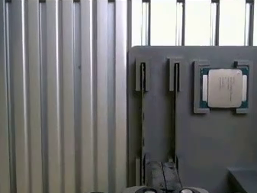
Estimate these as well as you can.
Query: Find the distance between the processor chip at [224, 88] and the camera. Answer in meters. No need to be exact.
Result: 0.33
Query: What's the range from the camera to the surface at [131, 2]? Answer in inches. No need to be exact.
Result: 14
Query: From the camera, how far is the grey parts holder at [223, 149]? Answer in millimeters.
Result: 347
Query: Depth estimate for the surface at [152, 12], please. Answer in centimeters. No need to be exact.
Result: 35
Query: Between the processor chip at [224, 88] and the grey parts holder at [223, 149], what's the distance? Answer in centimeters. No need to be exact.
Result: 7
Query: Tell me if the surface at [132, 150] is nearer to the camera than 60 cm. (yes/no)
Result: yes
